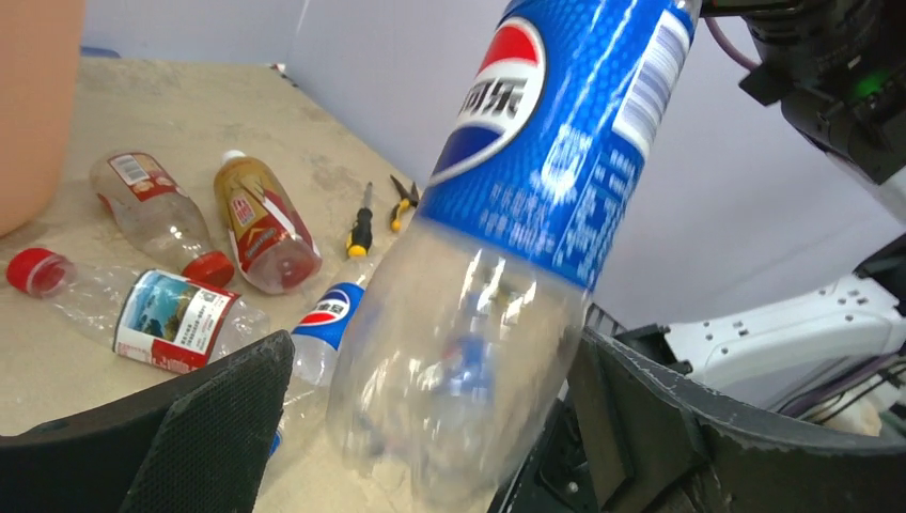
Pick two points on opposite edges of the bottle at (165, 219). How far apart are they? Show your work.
Actual span ≈ 6.1 cm
Endpoints: (134, 246), (190, 199)
Span in pixels = √((190 − 134)² + (246 − 199)²) = 73 px
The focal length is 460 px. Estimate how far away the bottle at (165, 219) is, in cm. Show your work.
Depth = focal length × actual span ÷ span in pixels = 460 × 6.1 ÷ 73 = 38.4 cm
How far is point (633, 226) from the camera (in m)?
0.702
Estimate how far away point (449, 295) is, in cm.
11.1
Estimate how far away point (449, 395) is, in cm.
10.7
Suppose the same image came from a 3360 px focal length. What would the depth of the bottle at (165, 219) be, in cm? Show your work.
Depth = focal length × actual span ÷ span in pixels = 3360 × 6.1 ÷ 73 = 280.8 cm
